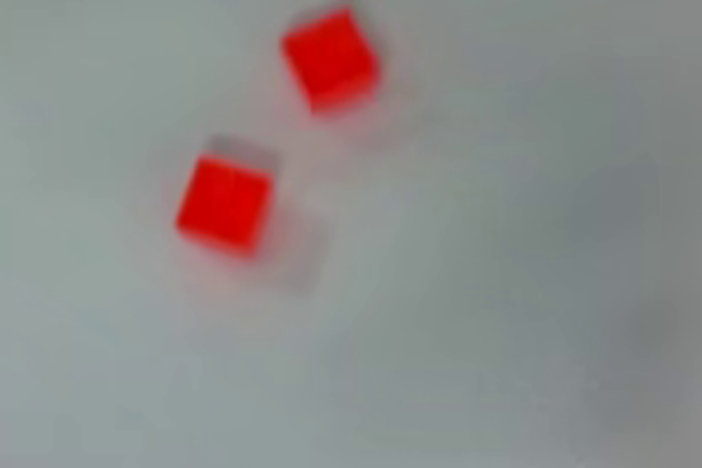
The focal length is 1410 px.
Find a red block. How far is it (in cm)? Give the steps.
Location: (331, 52)
Edge pixels: (314, 19), (352, 100)
Size in the image = √((352 − 314)² + (100 − 19)²) = 89 px
Physical size ≈ 1.8 cm
Distance from the camera = focal length × physical size / size in the image = 1410 × 1.8 / 89 = 28.5 cm
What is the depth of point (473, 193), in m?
0.291
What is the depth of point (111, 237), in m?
0.297
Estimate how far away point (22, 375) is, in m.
0.291
